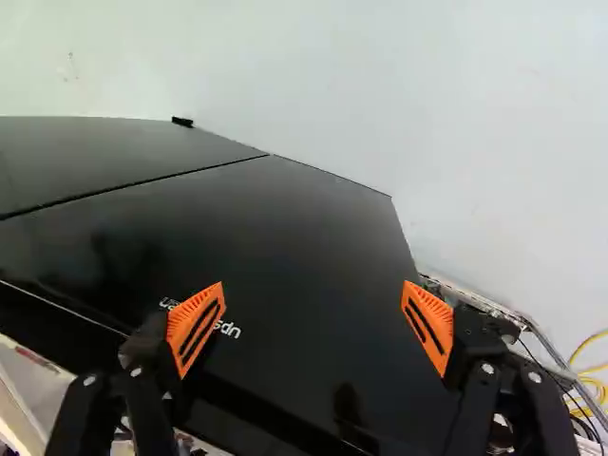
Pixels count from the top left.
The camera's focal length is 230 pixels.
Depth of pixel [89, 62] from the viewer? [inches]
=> 34.0
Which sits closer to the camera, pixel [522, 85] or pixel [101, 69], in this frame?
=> pixel [522, 85]
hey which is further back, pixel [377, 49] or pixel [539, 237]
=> pixel [539, 237]
